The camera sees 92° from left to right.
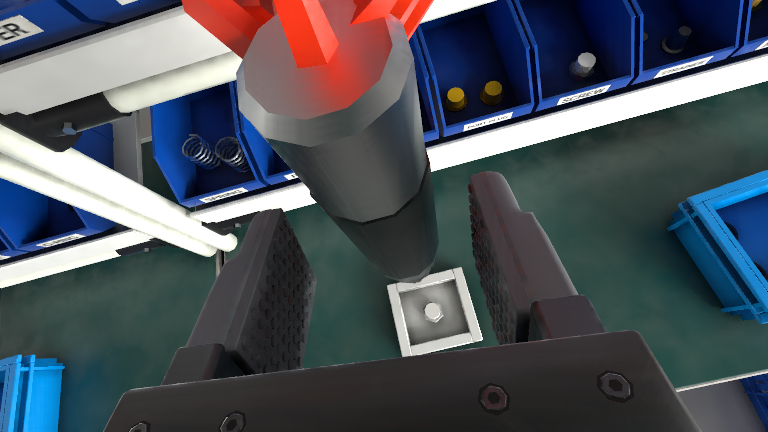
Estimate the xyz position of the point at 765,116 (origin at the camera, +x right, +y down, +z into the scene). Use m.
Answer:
(0.507, -0.132, 0.492)

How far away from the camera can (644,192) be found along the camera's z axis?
1.591 feet

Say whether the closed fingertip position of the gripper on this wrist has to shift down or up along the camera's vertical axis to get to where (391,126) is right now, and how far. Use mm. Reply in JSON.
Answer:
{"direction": "up", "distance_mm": 21}

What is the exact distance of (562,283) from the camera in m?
0.078

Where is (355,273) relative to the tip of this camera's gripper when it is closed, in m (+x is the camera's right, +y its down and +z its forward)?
(-0.040, 0.074, 0.382)

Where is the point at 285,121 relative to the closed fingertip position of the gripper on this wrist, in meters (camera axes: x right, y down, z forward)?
(-0.015, -0.021, -0.073)

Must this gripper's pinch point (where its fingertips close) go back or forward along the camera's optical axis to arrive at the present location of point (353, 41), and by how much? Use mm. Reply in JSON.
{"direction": "back", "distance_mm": 71}

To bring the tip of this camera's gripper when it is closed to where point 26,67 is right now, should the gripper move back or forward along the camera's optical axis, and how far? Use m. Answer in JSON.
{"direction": "forward", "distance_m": 0.096}

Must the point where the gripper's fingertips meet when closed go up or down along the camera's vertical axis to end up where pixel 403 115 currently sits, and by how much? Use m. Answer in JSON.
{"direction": "up", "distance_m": 0.023}

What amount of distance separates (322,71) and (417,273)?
0.112 m

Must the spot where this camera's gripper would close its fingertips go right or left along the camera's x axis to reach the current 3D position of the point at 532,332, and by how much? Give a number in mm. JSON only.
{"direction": "right", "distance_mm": 31}

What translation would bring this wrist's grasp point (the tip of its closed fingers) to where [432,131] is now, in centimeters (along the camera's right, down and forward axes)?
(5.3, -9.8, 27.0)

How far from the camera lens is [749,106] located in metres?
0.500

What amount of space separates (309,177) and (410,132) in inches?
0.85

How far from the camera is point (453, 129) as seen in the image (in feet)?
1.328

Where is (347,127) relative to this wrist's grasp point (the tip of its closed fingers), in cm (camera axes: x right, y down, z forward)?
(-0.6, -2.0, -7.4)

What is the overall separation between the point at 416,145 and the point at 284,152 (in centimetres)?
2.8

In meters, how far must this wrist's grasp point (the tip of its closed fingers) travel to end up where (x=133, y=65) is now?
0.228

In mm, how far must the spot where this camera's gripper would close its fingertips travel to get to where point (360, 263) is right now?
392

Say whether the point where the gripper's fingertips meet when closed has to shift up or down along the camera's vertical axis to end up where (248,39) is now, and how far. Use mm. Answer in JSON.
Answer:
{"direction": "up", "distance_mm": 38}
